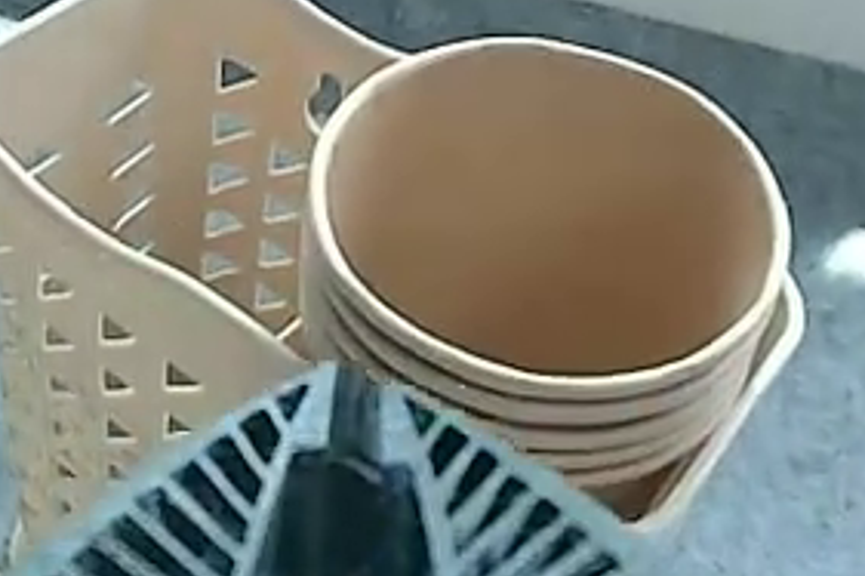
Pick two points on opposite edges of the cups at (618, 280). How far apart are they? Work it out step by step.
Actual size ~ 8.3 cm
Endpoints: (328, 120), (775, 367)
Size in the image = sqrt((775 - 328)**2 + (367 - 120)**2) = 511 px
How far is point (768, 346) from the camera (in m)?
0.229
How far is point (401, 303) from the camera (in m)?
0.254
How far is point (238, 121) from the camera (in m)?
0.308
